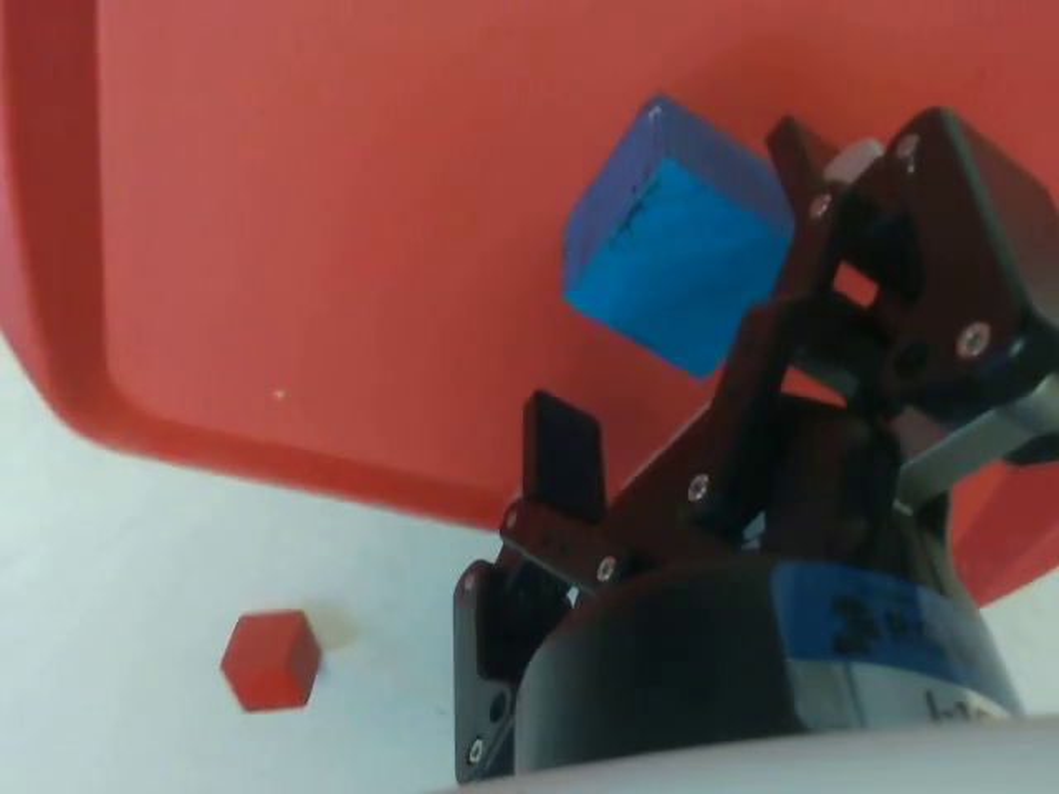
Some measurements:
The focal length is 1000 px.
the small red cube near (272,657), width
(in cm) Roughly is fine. About 4 centimetres across.
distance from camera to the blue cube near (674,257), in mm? I'd estimate 242 millimetres.
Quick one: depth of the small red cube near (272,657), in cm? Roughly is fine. About 41 centimetres.
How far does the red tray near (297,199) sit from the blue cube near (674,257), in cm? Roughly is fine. I'd say 13 centimetres.
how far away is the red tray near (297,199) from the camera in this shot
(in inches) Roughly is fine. About 12 inches.
